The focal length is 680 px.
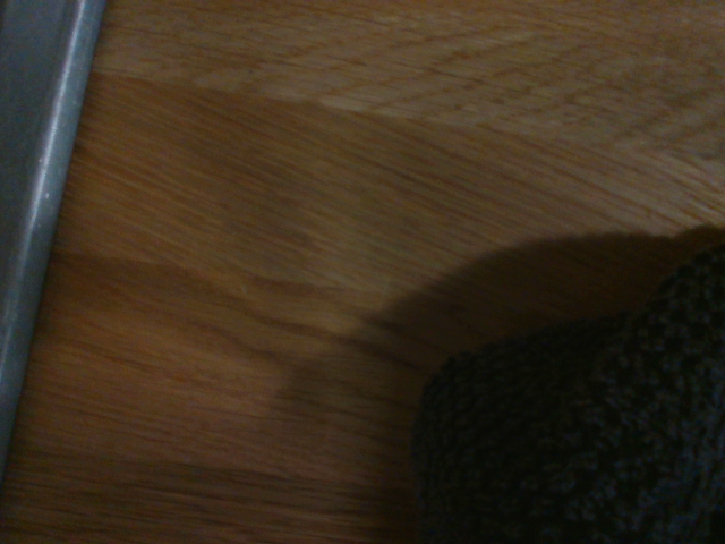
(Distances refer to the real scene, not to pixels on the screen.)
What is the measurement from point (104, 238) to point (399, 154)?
0.083 meters

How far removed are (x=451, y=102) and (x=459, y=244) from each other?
0.041 meters

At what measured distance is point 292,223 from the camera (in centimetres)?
18.7

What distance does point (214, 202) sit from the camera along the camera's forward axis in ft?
0.615

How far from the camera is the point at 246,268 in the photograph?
7.28 inches

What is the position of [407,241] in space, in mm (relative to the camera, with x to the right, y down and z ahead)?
(12, -7, 188)

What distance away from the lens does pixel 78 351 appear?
0.588 feet

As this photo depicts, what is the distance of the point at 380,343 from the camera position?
183mm

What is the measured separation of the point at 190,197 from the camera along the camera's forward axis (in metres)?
0.187

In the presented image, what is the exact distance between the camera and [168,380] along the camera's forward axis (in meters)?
0.179

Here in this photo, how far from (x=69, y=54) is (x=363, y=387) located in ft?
0.387

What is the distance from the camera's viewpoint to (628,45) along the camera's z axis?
0.201 m

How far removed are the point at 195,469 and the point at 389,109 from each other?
0.110 meters

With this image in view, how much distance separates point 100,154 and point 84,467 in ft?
0.270

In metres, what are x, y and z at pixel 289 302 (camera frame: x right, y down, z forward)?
(-0.020, 0.010, 0.184)

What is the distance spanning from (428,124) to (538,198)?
0.037 meters

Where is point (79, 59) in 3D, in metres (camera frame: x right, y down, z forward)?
(-0.076, -0.055, 0.186)

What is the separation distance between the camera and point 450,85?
0.643ft
